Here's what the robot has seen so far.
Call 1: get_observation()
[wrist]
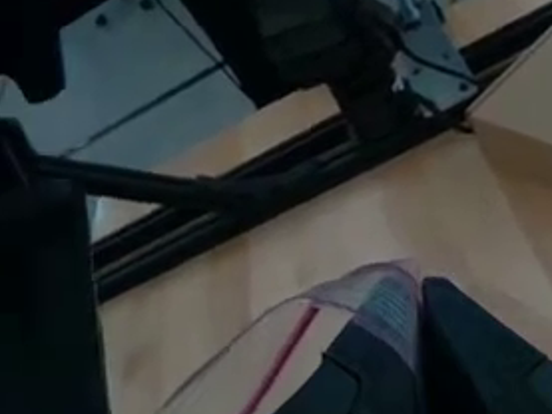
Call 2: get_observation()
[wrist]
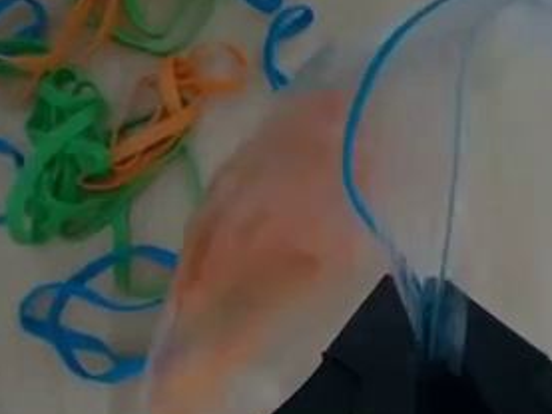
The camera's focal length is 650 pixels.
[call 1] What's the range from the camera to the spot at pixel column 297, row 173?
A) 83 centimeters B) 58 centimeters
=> B)
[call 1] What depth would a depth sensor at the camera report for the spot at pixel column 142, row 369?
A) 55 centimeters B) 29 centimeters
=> A)
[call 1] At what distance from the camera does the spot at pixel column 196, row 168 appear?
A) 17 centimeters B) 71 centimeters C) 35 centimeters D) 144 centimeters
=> B)
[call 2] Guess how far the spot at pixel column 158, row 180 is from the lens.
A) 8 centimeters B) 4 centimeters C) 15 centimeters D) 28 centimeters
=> D)
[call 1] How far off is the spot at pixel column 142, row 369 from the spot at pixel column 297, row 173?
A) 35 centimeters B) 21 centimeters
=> B)
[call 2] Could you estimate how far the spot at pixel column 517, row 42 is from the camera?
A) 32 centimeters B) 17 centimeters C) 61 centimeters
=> A)
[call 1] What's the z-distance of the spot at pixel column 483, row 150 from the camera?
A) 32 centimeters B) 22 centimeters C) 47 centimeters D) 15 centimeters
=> C)
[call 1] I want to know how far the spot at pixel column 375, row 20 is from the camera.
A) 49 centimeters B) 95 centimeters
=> A)
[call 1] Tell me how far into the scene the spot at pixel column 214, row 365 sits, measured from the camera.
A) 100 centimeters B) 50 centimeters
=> B)
